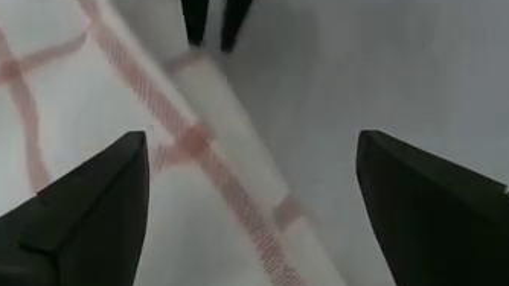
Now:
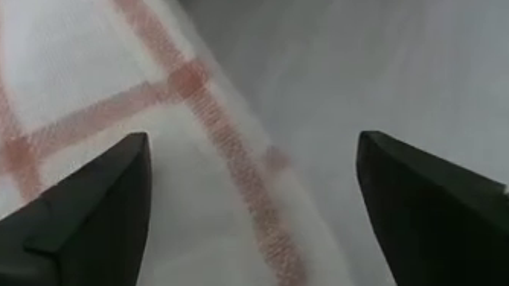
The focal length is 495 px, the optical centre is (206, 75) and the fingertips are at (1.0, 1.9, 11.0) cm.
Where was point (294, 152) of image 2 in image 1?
[309, 203]
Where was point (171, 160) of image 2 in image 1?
[185, 211]
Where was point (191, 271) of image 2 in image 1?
out of view
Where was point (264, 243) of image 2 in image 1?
[273, 276]
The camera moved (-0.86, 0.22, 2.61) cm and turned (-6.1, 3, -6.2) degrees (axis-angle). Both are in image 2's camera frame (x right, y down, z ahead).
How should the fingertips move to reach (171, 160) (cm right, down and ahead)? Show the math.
Match in image 1: (185, 211)
Lens distortion: small
Corrected for the turn = (185, 211) rotated by (6.1, -3, 6.2) degrees = (148, 152)
Shift in x = 148 - 171 = -23 px
Pixels from centre = 148 - 206 = -58 px
Depth = (focal length * move right - pixels from centre * move ahead) / shift = (495 * (-0.86) - (-58) * 2.61) / (-23) = (-425.7 - (-151.38)) / (-23) = -274.32 / (-23) = 11.9 cm
Right of the camera = (x - centre x) * depth / focal length = (171 - 206) * 11.9 / 495 = -0.8 cm
Down from the camera = (y - centre y) * depth / focal length = (160 - 75) * 11.9 / 495 = 2.0 cm
Offset = (right, down, depth) - fingertips = (-0.8, 2.0, 11.9) - (1.0, 1.9, 11.0) = (-1.8, 0.1, 0.9) cm
Would closing now pinch that exact spot? maybe
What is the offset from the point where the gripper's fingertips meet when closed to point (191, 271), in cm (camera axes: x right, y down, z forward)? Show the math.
Match in image 1: out of view, so can't triangulate
Depth ≈ 11.4 cm
Right of the camera = (x - centre x) * depth / focal length = (191 - 206) * 11.4 / 495 = -0.3 cm
Down from the camera = (y - centre y) * depth / focal length = (271 - 75) * 11.4 / 495 = 4.5 cm
Offset = (right, down, depth) - fingertips = (-0.3, 4.5, 11.4) - (1.0, 1.9, 11.0) = (-1.3, 2.6, 0.4) cm
Would closing now pinch that exact spot? no
